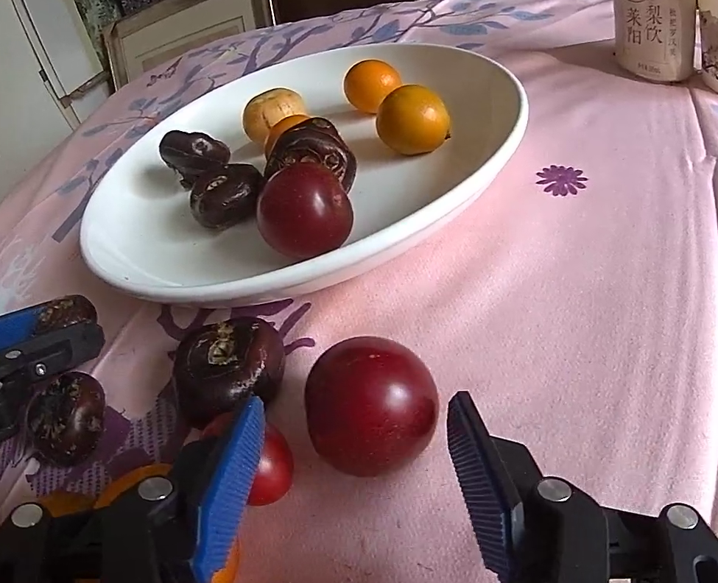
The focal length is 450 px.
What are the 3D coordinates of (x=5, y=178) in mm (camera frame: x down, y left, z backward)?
(-335, 1053, -1019)

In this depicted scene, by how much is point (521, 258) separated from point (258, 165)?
169 millimetres

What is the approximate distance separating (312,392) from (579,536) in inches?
3.15

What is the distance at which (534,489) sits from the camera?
74 mm

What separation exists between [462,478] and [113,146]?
0.460m

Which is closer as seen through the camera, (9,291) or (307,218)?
(307,218)

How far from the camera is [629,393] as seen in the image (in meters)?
0.125

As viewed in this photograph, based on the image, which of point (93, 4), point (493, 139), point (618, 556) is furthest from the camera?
point (93, 4)

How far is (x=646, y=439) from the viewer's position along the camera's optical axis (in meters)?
0.113

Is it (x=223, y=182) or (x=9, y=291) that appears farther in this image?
(x=9, y=291)

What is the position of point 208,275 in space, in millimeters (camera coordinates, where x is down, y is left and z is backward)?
(-7, 69, -203)

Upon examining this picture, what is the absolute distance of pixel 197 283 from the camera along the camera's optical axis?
20.1cm

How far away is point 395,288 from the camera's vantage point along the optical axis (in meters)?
0.183

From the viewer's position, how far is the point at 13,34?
2.994 feet

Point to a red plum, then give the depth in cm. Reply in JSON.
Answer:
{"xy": [371, 405], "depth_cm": 11.5}

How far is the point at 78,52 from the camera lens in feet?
3.776

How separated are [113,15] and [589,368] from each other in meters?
1.770

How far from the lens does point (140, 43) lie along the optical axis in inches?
45.64
